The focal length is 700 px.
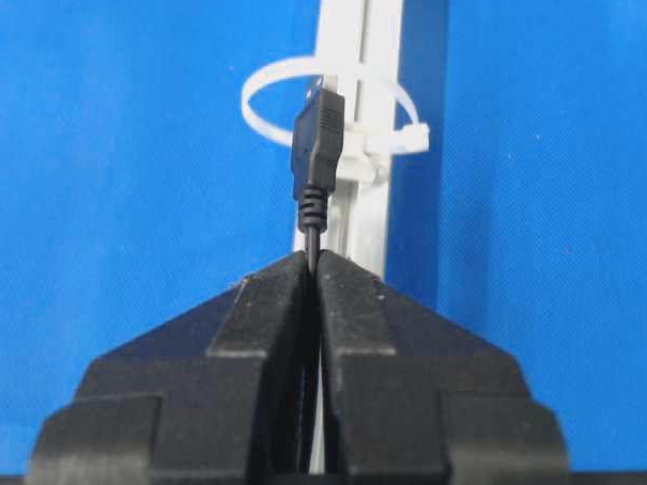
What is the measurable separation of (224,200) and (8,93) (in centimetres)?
9.2

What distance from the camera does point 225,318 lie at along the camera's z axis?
10.8cm

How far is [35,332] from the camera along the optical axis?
231 millimetres

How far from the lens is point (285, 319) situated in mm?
113

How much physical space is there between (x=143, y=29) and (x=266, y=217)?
93mm

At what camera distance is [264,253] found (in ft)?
0.803

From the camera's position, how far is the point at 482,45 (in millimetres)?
279

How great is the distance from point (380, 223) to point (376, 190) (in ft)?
0.035

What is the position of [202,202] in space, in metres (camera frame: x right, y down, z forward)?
(-0.043, -0.014, 0.250)

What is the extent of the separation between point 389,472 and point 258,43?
0.226 metres

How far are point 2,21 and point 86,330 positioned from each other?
0.425 feet

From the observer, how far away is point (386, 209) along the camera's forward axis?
22.3 centimetres

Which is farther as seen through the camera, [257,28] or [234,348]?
[257,28]

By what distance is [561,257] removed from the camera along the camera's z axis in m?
0.250

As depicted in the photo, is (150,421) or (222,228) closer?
(150,421)

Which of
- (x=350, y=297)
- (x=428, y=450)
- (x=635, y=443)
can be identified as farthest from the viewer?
(x=635, y=443)

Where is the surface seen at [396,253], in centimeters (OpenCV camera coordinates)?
(2.6, 0.4, 24.8)

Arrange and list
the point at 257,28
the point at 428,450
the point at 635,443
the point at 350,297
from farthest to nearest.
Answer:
the point at 257,28, the point at 635,443, the point at 350,297, the point at 428,450

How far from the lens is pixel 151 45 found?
0.270 m

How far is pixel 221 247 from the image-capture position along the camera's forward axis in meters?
0.245

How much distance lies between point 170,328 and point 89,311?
141mm

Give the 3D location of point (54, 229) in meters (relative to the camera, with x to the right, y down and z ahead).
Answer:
(-0.094, -0.005, 0.242)

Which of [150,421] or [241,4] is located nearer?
[150,421]
